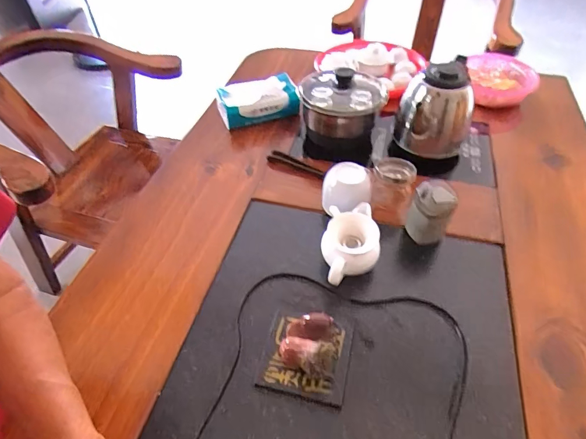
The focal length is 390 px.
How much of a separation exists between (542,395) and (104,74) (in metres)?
2.716

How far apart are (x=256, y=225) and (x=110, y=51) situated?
892 mm

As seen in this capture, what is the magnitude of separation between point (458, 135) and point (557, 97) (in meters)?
0.321

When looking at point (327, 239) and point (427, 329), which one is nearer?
point (427, 329)

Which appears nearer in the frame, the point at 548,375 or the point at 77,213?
the point at 548,375

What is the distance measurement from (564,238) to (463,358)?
280 mm

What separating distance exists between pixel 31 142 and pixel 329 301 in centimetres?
110.3

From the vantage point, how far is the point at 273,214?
641 mm

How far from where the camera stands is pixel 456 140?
2.489 feet

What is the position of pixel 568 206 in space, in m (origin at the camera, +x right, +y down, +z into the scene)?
(0.455, -0.022, 0.639)

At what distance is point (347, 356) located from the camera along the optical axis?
47.4 cm

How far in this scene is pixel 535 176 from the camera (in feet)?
2.399

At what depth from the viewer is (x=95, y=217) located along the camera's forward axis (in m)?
1.073

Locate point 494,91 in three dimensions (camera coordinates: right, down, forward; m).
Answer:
(0.428, -0.273, 0.823)

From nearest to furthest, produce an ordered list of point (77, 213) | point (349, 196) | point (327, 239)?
point (327, 239) < point (349, 196) < point (77, 213)

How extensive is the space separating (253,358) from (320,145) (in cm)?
43.6

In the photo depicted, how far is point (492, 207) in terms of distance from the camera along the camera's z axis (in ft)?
2.024

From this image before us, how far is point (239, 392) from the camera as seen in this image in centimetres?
44.4

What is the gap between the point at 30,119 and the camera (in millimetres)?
1153

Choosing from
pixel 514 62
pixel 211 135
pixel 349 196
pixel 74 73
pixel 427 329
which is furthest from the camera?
pixel 74 73

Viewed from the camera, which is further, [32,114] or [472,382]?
[32,114]

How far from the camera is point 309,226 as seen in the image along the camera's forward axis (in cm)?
61.6

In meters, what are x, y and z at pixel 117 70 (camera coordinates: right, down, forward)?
(-0.540, -0.459, 1.190)
